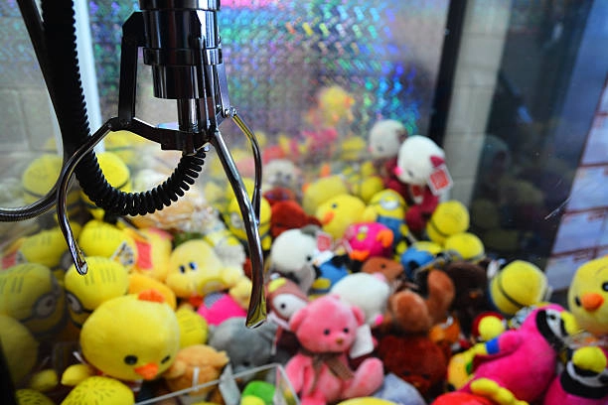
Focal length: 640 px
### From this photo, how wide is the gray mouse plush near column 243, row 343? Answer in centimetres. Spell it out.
ten centimetres

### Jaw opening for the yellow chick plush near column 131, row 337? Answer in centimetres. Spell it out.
eleven centimetres

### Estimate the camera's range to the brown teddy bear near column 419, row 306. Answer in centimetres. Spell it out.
ninety centimetres

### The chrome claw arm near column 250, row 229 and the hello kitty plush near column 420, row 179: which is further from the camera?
the hello kitty plush

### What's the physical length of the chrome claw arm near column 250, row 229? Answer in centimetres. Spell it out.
sixteen centimetres

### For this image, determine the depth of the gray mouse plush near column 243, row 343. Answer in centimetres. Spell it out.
eighty-four centimetres

